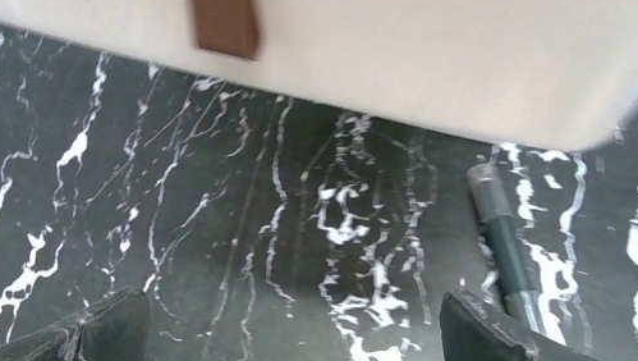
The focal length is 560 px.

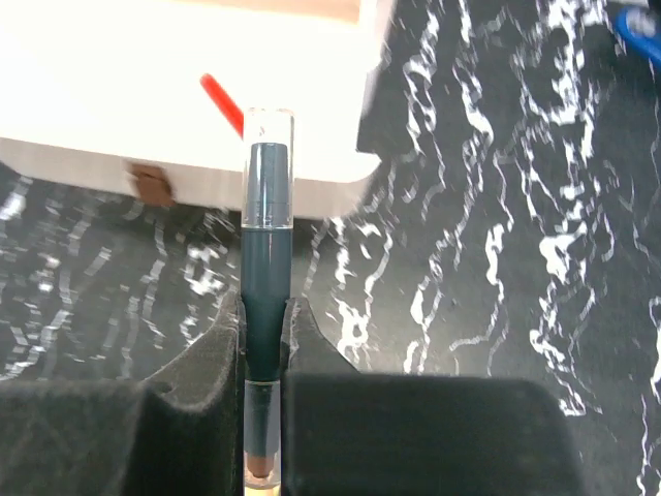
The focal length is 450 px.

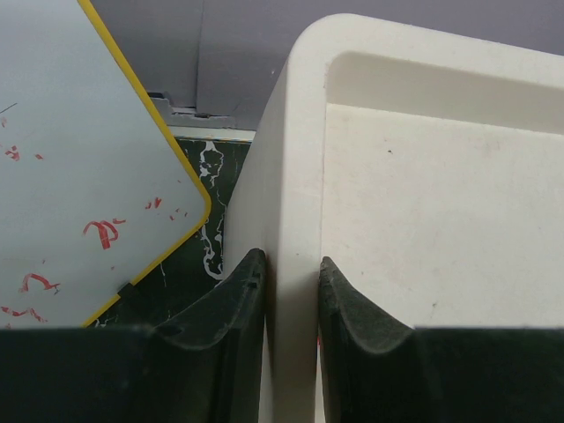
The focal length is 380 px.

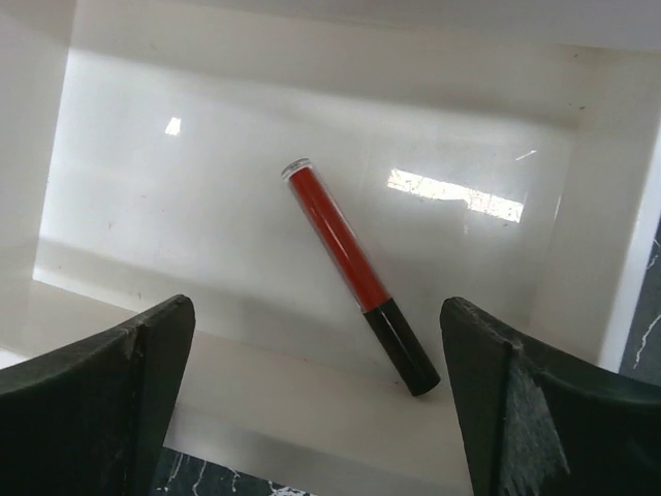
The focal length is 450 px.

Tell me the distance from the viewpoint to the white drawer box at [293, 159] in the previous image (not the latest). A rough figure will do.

13cm.

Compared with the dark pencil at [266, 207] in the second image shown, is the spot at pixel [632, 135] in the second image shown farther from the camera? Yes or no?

Yes.

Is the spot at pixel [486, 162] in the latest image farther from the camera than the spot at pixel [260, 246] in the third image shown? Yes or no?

Yes.

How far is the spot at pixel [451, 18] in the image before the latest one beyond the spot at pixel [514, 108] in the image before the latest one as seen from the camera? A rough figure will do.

12cm.

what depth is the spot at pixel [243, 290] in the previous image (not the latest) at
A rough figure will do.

10cm.

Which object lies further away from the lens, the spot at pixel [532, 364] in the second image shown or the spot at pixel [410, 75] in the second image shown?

The spot at pixel [410, 75] in the second image shown.

